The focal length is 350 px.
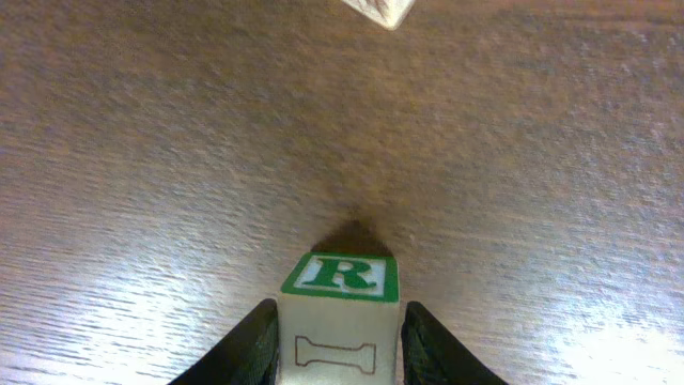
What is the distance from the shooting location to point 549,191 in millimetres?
100

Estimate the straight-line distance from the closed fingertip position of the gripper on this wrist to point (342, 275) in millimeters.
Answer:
12

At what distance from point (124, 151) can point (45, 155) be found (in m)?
0.032

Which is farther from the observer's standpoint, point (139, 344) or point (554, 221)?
point (139, 344)

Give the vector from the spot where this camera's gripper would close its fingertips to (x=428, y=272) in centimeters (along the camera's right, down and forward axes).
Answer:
(2.8, -0.9, 1.5)

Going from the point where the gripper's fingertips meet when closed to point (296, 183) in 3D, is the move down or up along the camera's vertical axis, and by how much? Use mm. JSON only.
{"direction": "up", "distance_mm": 37}

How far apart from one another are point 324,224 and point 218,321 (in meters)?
0.055

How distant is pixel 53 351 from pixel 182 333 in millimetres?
59

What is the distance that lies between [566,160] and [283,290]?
0.086 meters

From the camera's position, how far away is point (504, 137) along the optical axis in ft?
0.326

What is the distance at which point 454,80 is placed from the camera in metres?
0.099

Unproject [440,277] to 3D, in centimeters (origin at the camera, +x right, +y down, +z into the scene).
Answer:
(3.2, 2.7, 11.0)

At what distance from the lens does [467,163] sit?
0.336 ft

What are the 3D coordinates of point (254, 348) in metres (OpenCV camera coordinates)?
(-0.017, 0.032, 0.069)

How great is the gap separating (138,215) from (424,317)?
10.2 centimetres

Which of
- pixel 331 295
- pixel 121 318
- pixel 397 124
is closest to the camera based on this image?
pixel 331 295

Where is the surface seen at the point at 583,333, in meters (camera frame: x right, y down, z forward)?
(0.075, 0.044, 0.106)

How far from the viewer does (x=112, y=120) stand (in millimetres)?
117

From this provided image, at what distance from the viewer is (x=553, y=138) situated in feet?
0.320

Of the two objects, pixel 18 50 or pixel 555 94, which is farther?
pixel 18 50

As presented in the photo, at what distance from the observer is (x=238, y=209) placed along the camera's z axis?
11.6 cm

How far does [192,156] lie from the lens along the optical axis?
115 millimetres

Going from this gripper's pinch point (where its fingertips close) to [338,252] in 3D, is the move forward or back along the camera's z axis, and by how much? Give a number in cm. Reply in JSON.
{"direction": "forward", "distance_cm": 1.8}

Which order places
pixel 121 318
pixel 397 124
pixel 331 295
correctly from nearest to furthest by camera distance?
1. pixel 331 295
2. pixel 397 124
3. pixel 121 318

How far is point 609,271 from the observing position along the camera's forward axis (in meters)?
0.102

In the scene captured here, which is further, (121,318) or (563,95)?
(121,318)

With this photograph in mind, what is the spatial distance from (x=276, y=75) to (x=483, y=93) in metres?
0.061
